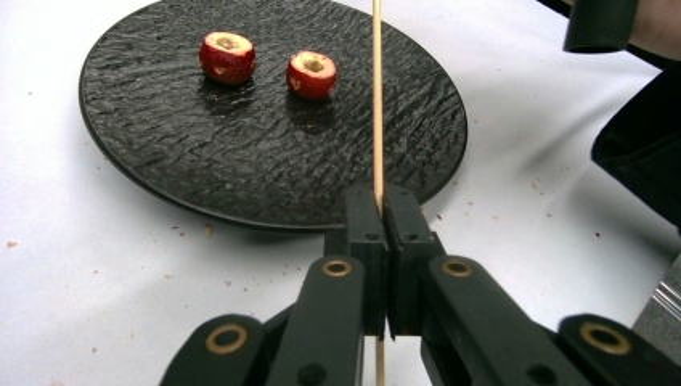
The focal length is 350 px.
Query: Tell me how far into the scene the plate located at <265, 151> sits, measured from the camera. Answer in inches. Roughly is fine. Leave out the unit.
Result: 7
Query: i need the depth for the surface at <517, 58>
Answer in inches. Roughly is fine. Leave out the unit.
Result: 13
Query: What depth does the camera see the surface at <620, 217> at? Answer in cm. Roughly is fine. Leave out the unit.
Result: 21
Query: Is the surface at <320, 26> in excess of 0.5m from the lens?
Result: Nope
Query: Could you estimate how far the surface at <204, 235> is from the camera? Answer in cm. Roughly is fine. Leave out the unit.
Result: 15
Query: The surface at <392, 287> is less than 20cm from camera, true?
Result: Yep
